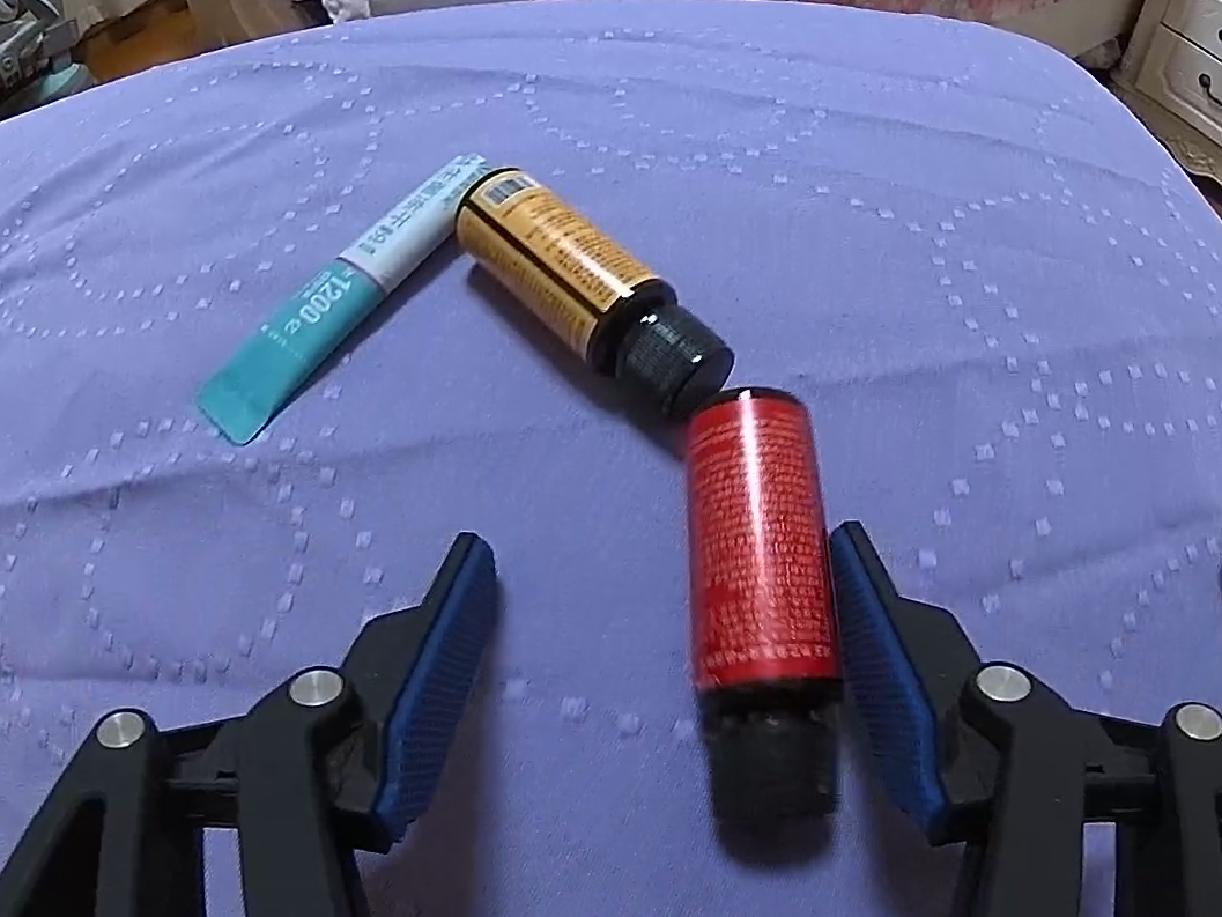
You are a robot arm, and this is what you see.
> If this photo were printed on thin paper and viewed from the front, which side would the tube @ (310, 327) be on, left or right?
left
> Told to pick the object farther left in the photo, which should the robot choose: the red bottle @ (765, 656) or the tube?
the tube
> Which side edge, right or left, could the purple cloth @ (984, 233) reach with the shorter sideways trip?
right
